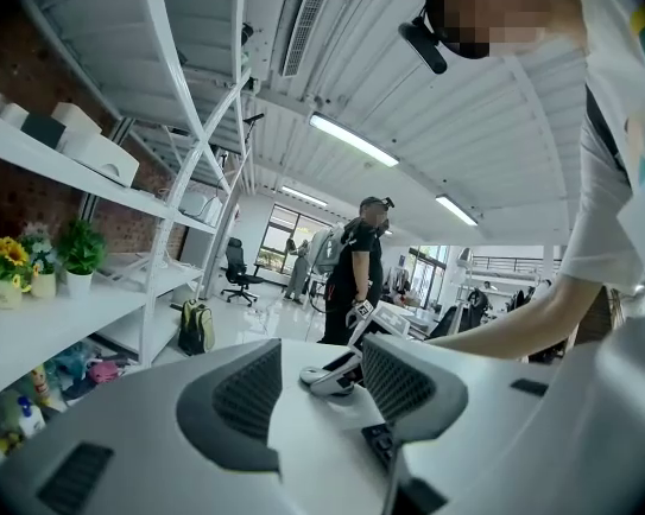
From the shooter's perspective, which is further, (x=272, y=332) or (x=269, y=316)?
(x=269, y=316)

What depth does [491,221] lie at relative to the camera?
9.689 ft

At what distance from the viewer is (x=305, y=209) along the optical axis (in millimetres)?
4993

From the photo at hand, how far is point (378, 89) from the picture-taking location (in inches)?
56.33

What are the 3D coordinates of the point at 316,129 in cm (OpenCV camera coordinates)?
(-9.8, -194.5, 236.5)

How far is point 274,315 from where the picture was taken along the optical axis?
9.542ft

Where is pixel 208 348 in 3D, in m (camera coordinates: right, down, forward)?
(-0.981, 0.787, 1.306)

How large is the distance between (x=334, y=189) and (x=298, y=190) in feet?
3.056

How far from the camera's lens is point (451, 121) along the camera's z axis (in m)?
1.453

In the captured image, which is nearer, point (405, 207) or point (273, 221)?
point (405, 207)

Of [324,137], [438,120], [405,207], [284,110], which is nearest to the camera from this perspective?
[438,120]

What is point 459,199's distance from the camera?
2841 mm

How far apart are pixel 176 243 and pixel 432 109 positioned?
361.4 centimetres

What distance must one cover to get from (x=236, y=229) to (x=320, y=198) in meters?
2.494

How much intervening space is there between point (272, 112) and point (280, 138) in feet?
2.020

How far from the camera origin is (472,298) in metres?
1.191

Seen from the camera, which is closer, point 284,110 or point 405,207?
point 284,110

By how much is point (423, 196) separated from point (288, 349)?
378.2 cm

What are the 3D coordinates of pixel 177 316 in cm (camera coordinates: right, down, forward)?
(-129.7, 53.4, 131.8)

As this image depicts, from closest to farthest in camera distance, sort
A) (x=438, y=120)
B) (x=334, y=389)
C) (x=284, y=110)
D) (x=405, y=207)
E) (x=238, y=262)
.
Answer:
(x=334, y=389) < (x=438, y=120) < (x=284, y=110) < (x=238, y=262) < (x=405, y=207)

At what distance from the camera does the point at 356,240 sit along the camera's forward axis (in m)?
1.155

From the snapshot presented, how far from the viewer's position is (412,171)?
2.553 m

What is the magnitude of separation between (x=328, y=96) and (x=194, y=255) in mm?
2768
